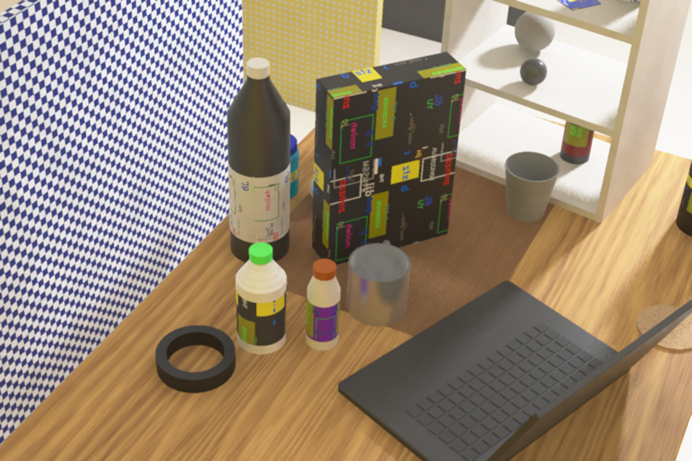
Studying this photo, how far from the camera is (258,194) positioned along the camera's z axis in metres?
1.612

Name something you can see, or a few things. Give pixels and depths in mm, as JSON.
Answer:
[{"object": "bottle", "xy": [323, 306], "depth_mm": 1502}]

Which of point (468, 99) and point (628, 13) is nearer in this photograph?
point (628, 13)

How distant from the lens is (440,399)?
1466 mm

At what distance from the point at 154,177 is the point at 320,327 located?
0.710m

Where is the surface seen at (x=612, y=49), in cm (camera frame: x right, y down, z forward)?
(86.3, -58.8, 372.8)

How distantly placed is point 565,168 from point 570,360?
1.526 ft

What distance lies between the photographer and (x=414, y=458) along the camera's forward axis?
140.3cm

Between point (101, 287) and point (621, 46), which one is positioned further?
point (621, 46)

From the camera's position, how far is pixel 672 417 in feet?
4.838

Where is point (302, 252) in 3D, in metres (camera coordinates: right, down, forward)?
(-0.065, 0.033, 1.716)

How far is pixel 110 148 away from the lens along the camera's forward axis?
6.401ft

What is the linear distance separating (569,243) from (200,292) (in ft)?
1.855

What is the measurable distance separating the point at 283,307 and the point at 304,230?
0.875ft

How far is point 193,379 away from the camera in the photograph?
4.799ft

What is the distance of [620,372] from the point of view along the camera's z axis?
4.816 ft

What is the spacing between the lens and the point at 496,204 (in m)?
1.833

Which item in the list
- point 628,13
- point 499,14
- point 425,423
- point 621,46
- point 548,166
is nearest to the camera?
point 425,423
